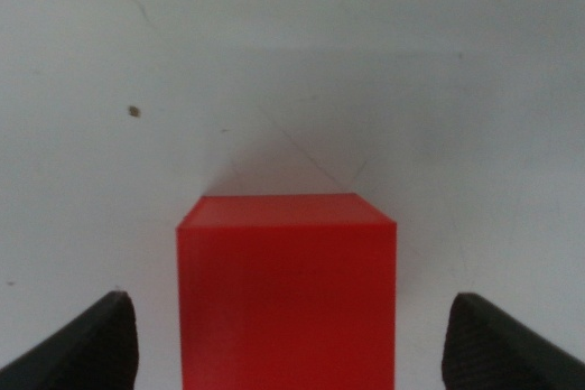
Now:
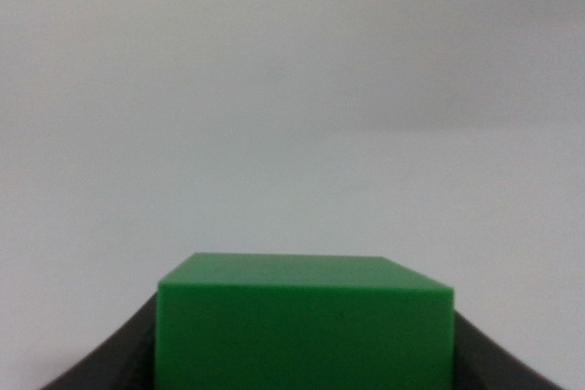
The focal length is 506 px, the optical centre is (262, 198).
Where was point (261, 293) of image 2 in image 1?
moved
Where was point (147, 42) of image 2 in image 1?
out of view
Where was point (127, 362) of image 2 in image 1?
on the gripper
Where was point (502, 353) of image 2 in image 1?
on the gripper
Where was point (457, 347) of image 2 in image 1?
on the gripper
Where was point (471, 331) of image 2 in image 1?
on the gripper
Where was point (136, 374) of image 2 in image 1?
on the gripper
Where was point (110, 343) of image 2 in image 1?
on the gripper
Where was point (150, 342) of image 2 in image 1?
on the gripper
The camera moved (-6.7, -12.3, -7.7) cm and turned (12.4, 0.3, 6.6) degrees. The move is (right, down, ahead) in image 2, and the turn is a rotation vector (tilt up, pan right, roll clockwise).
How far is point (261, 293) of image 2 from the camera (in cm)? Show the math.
Same point in image 1: it moved, so can't triangulate
Estimated depth ≈ 9.3 cm
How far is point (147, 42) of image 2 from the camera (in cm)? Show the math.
Same point in image 1: out of view, so can't triangulate
Estimated depth ≈ 23.8 cm
